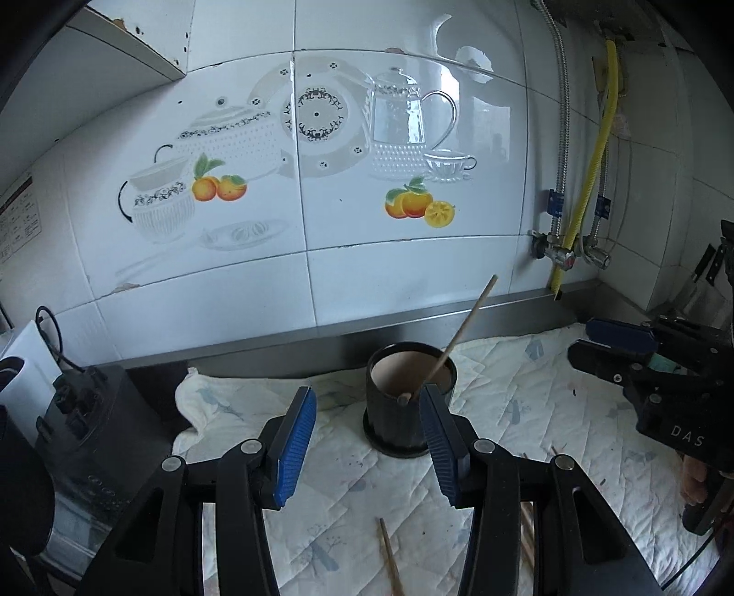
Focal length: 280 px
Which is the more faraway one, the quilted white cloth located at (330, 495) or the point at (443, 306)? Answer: point at (443, 306)
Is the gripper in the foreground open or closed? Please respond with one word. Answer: Open
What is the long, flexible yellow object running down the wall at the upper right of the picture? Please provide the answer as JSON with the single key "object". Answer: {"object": "hose"}
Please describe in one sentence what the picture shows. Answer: The picture shows a robotic gripper in front of a kitchen counter covered with a quilted white cloth, on which a dark cup holding a wooden stick stands before a tiled wall decorated with images of crockery and fruit.
